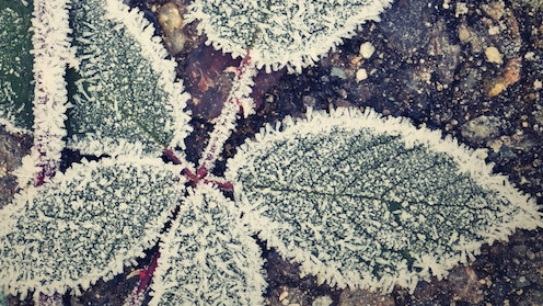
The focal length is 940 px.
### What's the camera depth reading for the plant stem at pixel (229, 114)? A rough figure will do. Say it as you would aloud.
Fifteen centimetres

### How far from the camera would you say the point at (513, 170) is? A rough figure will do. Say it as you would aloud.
Fifteen centimetres

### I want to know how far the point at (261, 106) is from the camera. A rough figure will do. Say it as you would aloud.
Fifteen centimetres

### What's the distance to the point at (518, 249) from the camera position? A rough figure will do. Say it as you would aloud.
Fifteen centimetres

